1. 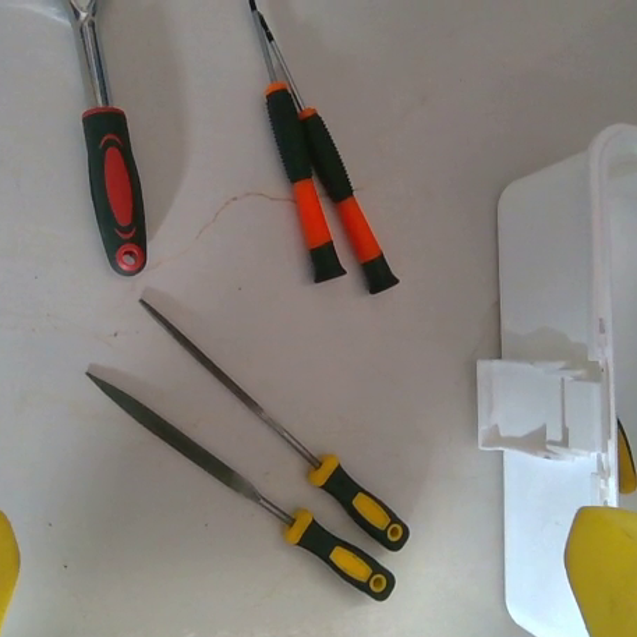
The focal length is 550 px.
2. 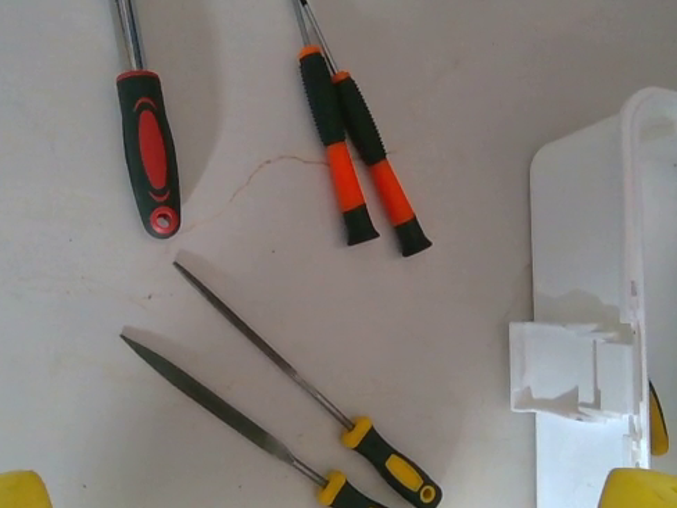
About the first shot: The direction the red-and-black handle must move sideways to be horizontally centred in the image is right.
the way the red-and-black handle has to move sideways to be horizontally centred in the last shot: right.
